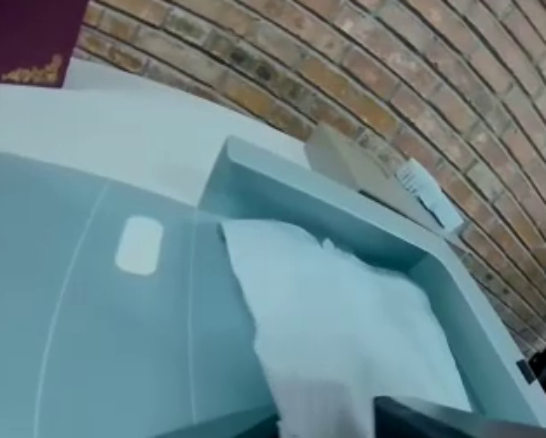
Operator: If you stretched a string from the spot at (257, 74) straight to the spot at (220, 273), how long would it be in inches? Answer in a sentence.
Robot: The spot at (257, 74) and the spot at (220, 273) are 19.6 inches apart.
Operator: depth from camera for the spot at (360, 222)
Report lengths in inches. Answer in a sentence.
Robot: The picture puts the spot at (360, 222) at a depth of 6.9 inches.
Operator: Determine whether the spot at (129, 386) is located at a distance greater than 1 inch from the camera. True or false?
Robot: True.
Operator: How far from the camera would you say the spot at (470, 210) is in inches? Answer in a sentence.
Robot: From where the picture was taken, the spot at (470, 210) is about 21.0 inches away.
